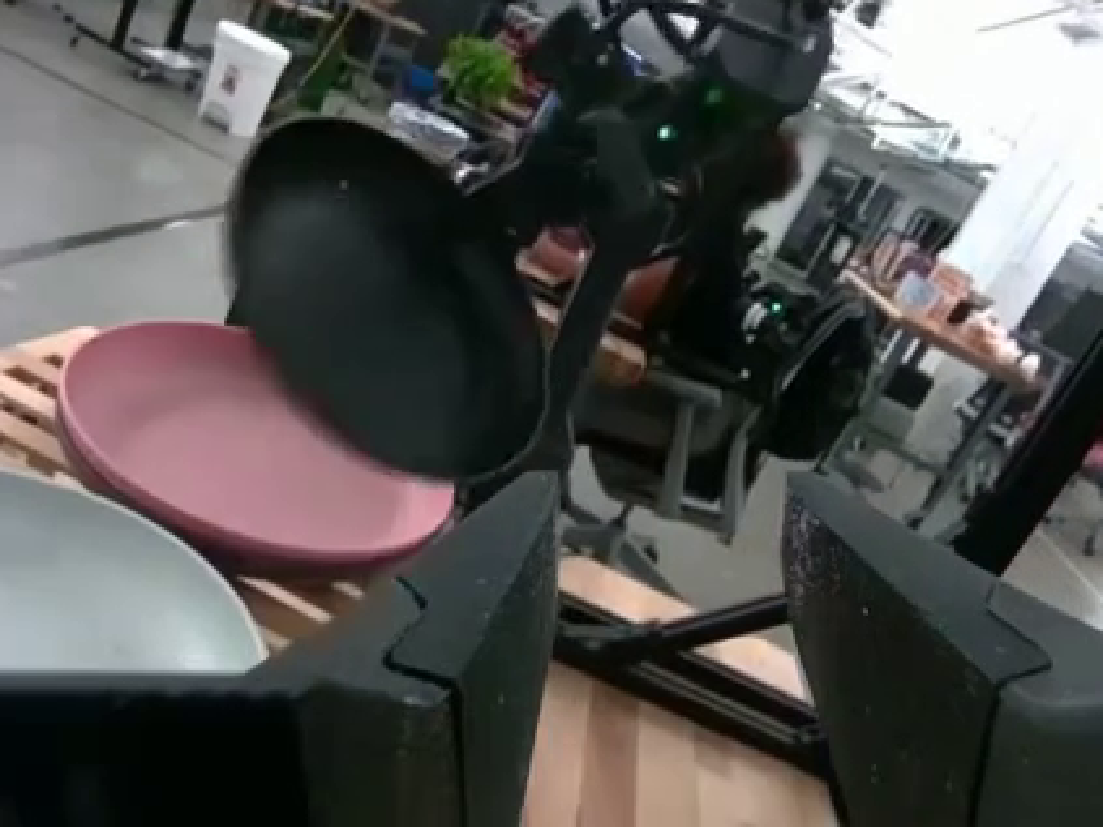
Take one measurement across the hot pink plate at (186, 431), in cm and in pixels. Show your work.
Actual size: about 18.3 cm
Edge pixels: (84, 345), (374, 562)
Apparent size = sqrt((374 - 84)^2 + (562 - 345)^2) = 362 px
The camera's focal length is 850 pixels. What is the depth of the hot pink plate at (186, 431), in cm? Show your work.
Distance = focal length * actual size / apparent size = 850 * 18.3 / 362 = 43.0 cm
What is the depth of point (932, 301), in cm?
461.2
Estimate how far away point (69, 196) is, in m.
3.49
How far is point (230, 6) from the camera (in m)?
5.52
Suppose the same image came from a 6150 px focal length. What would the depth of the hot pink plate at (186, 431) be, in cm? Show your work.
Distance = focal length * actual size / apparent size = 6150 * 18.3 / 362 = 310.9 cm
